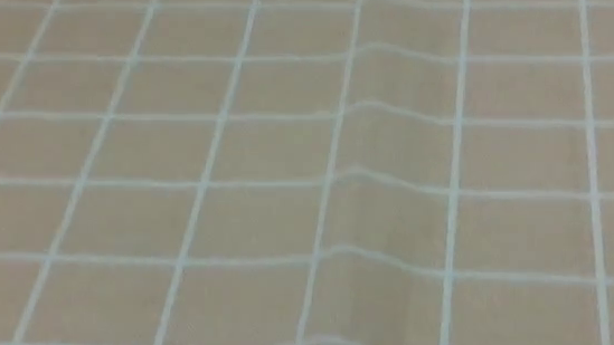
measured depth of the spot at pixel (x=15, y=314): 33 cm.
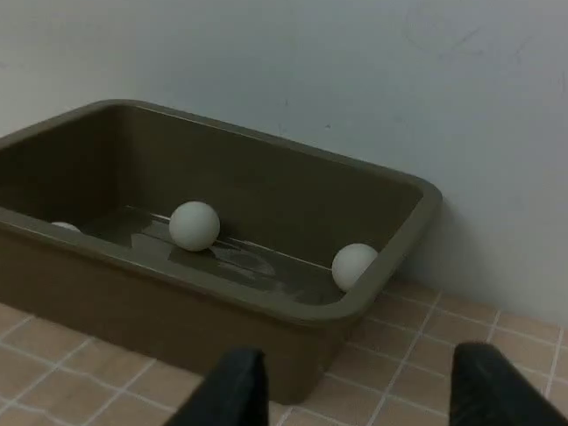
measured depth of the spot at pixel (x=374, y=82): 60 cm.
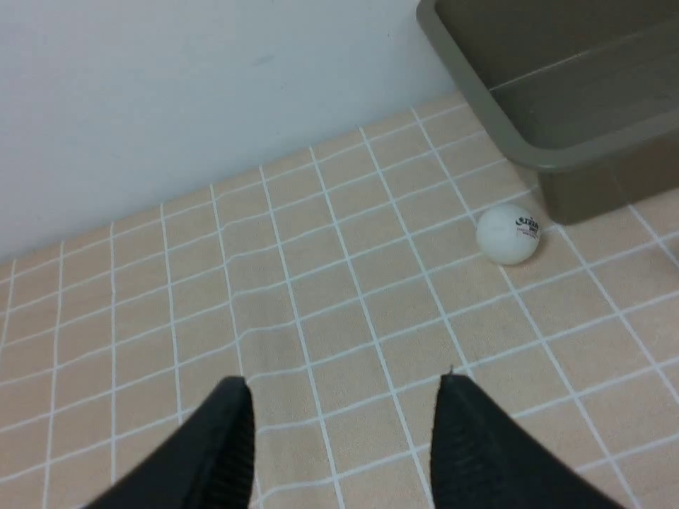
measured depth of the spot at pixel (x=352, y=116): 57 cm.
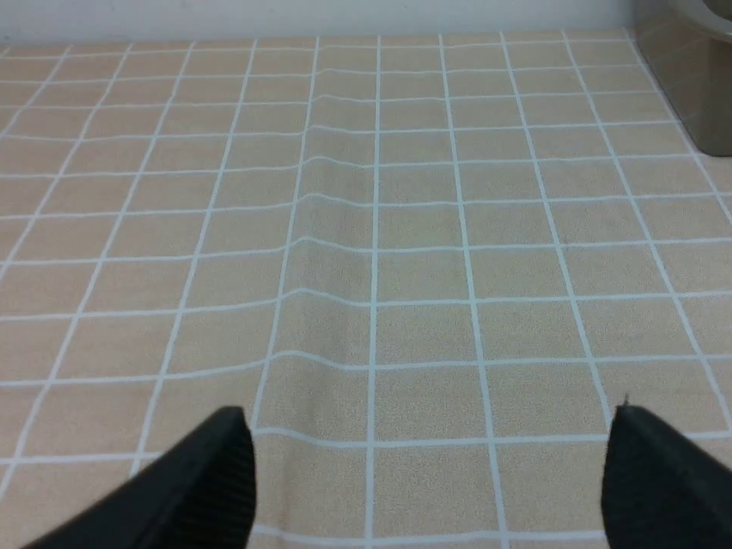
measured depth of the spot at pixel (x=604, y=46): 51 cm.
